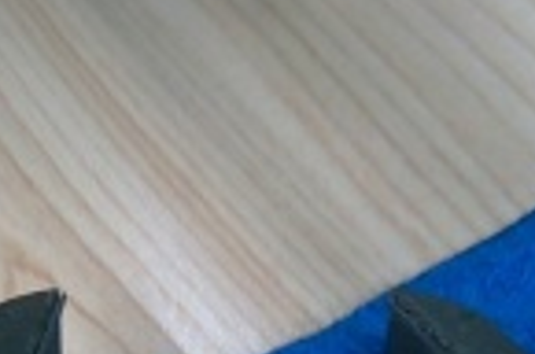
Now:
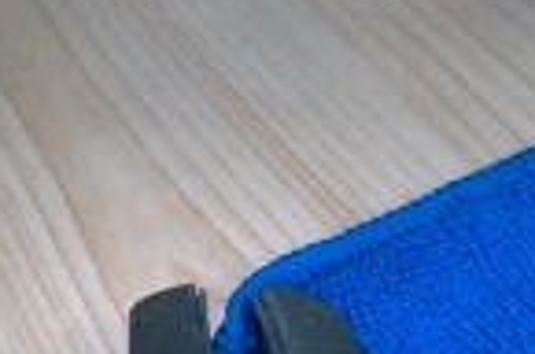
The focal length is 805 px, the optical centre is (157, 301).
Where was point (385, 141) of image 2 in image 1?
[229, 112]
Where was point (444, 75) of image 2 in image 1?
[294, 44]
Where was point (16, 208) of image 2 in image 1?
out of view
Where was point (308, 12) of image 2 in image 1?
out of view
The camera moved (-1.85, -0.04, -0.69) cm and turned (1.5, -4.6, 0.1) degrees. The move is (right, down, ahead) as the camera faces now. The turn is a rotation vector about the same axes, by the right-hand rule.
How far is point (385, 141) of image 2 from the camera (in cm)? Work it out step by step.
Same point in image 1: (229, 112)
Lens distortion: small
Without the rotation = (229, 112) rotated by (-1.5, 4.6, -0.1) degrees = (294, 132)
Shift in x = 294 - 385 = -91 px
Pixels from centre = 294 - 157 = 137 px
Depth = (focal length * move right - pixels from centre * move ahead) / shift = (805 * (-1.85) - 137 * (-0.69)) / (-91) = (-1489.25 - (-94.53)) / (-91) = -1394.72 / (-91) = 15.3 cm
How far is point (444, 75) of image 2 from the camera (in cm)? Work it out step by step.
Same point in image 1: (294, 44)
Lens distortion: small
Without the rotation = (294, 44) rotated by (-1.5, 4.6, -0.1) degrees = (360, 63)
Shift in x = 360 - 444 = -84 px
Pixels from centre = 360 - 157 = 203 px
Depth = (focal length * move right - pixels from centre * move ahead) / shift = (805 * (-1.85) - 203 * (-0.69)) / (-84) = (-1489.25 - (-140.07)) / (-84) = -1349.18 / (-84) = 16.1 cm
